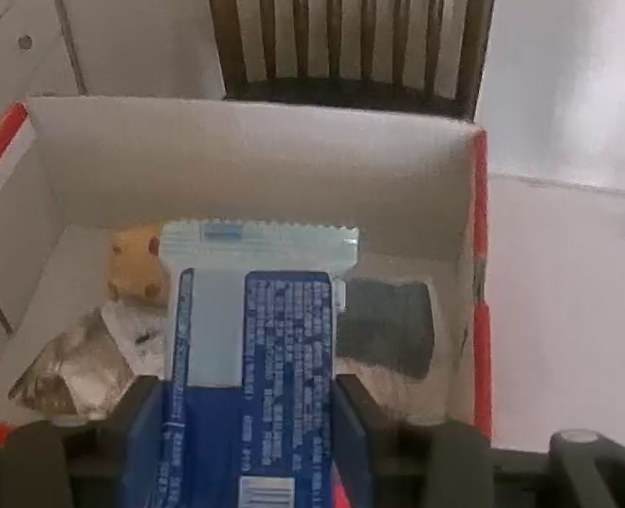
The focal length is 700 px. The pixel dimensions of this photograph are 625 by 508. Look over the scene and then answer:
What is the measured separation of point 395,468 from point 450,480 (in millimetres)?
18

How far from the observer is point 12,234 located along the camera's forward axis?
40.6cm

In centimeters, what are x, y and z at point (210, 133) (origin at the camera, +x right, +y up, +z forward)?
(-5.9, 7.0, 40.4)

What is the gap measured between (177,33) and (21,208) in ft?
2.827

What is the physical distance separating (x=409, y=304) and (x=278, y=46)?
0.866m

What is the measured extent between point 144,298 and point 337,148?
0.141m

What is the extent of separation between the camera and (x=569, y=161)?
50.61 inches

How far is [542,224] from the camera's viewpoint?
1.557 feet

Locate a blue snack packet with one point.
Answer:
[242, 394]

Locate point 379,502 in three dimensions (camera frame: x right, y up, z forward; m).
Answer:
(0.010, -0.036, 0.098)

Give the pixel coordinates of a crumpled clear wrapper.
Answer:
(76,366)

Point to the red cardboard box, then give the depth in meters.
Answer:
(472, 259), 0.335 meters

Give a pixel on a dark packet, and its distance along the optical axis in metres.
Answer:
(389, 318), 0.355 metres

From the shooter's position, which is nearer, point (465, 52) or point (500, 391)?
point (500, 391)

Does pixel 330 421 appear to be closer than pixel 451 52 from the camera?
Yes

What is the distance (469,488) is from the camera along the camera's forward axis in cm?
7.8

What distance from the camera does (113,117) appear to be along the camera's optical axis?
404 millimetres

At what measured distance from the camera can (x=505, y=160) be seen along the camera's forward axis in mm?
1310

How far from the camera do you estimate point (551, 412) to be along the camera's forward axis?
378 millimetres

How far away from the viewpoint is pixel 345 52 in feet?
3.731

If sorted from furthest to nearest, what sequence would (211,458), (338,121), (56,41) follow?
1. (56,41)
2. (338,121)
3. (211,458)
